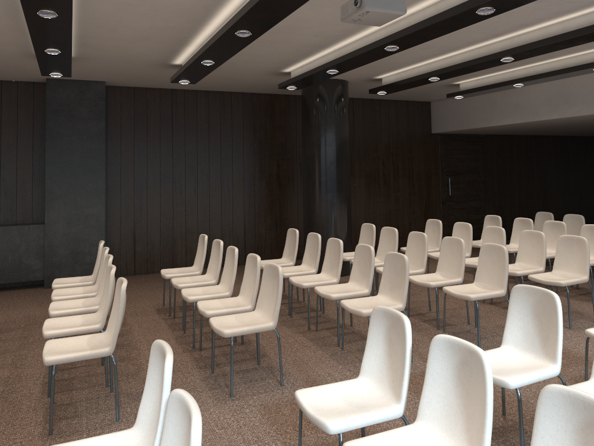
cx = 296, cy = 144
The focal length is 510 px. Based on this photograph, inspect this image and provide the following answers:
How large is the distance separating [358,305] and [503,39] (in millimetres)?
3477

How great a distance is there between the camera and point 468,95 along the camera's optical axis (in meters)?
8.71

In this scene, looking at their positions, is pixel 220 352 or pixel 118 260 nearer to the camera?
pixel 220 352

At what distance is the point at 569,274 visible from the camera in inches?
224

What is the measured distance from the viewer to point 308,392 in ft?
9.05

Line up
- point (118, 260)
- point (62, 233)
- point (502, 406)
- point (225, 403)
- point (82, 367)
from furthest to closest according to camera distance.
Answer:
point (118, 260) → point (62, 233) → point (82, 367) → point (225, 403) → point (502, 406)

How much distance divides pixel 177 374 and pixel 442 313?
3162mm

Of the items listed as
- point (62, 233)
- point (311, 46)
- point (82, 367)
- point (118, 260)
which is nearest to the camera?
point (82, 367)

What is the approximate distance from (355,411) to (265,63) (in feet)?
16.7

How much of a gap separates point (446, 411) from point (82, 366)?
3.41 meters

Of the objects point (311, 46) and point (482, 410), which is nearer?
point (482, 410)

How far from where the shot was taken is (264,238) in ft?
30.9

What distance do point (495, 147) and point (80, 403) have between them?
34.0ft

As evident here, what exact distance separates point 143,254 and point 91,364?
162 inches

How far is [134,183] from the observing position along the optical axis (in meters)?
8.53

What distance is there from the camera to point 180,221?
880 centimetres

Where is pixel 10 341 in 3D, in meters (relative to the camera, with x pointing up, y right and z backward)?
(-2.00, -2.91, -5.16)

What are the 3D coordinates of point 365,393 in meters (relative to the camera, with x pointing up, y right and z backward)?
(-1.36, 0.37, -2.77)

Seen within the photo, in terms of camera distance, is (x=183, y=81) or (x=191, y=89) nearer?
(x=183, y=81)

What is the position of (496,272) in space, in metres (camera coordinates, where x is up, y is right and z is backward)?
(-1.29, 2.02, -5.15)

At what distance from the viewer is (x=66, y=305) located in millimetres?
4761

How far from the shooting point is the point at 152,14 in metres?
4.75

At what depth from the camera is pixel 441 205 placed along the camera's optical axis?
36.4ft
